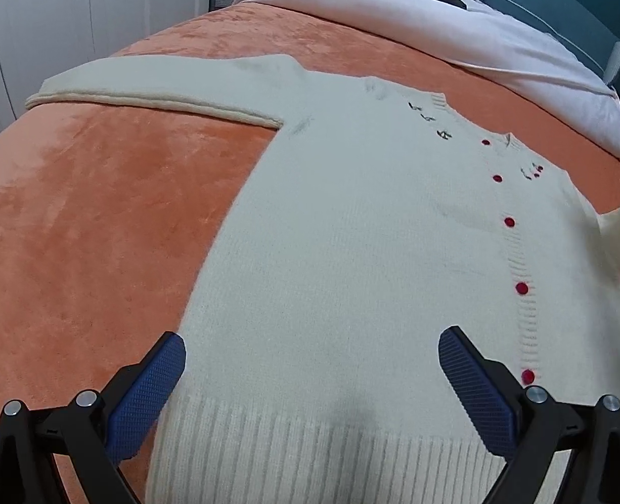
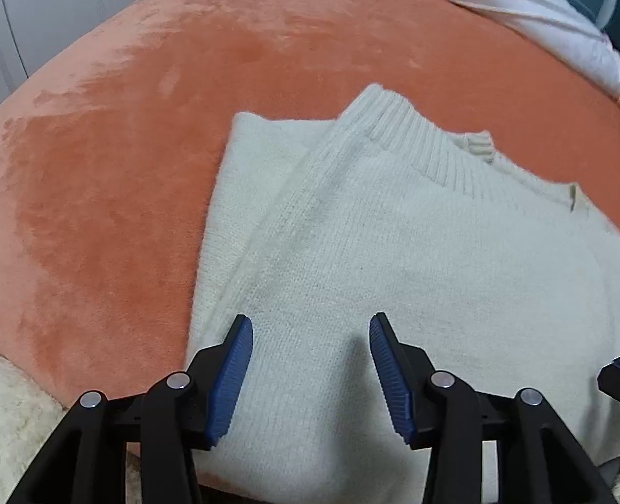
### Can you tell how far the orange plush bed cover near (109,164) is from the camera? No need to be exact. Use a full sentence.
The distance from the camera to the orange plush bed cover near (109,164) is 15 cm.

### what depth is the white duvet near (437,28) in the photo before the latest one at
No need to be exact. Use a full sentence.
The range from the camera to the white duvet near (437,28) in the photo before the latest one is 60 cm.

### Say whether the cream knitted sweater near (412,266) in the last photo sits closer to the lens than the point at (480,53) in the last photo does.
yes

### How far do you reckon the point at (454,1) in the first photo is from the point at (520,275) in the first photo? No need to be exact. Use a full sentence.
Going straight from the point at (454,1) in the first photo to the point at (520,275) in the first photo covers 96 cm.

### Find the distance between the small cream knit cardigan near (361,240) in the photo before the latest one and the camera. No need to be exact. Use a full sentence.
Relative to the camera, the small cream knit cardigan near (361,240) in the photo before the latest one sits at a depth of 21 cm.

